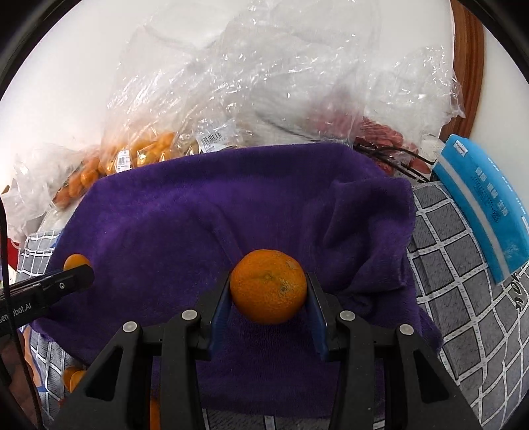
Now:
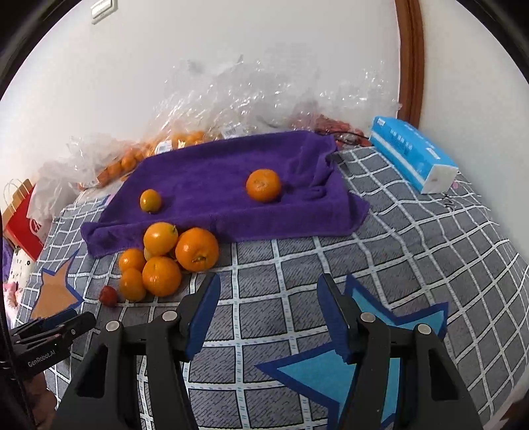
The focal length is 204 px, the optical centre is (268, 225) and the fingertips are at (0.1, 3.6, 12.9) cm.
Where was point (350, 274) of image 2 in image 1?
out of view
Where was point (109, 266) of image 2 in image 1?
[61, 360]
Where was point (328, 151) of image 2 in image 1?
[399, 226]
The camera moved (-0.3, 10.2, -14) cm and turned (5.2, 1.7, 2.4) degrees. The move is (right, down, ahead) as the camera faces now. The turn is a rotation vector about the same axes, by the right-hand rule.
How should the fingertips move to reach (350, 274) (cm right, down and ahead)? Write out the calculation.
Match in image 1: out of view, so can't triangulate
Estimated depth ≈ 17.0 cm
Right of the camera ≈ 7.4 cm
Down from the camera ≈ 4.4 cm
Offset = (right, down, depth) - fingertips = (7.4, 4.4, 17.0) - (0.1, 3.6, 12.9) = (7.3, 0.8, 4.1) cm
Between the fingers? no
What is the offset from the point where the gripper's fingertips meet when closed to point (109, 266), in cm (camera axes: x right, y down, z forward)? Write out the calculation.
Match in image 1: (61, 360)
Lens distortion: too large to triangulate
Estimated depth ≈ 20.1 cm
Right of the camera ≈ -20.5 cm
Down from the camera ≈ 5.3 cm
Offset = (right, down, depth) - fingertips = (-20.5, 5.3, 20.1) - (0.1, 3.6, 12.9) = (-20.6, 1.7, 7.2) cm
Between the fingers? no
